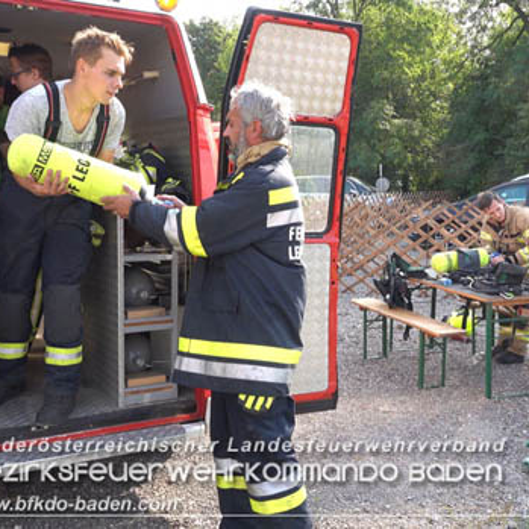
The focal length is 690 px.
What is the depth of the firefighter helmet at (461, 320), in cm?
716.8
